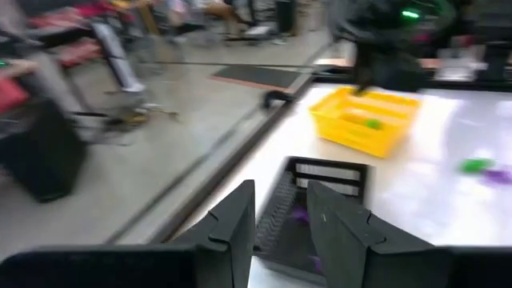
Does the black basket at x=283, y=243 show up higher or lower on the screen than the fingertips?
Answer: Lower.
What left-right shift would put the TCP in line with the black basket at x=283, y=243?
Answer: 2.0 cm to the right.
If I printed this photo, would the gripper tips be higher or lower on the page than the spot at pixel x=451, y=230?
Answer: Higher.
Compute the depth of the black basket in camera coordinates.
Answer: 31.2 cm.
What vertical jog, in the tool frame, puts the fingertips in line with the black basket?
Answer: 16.1 cm down.
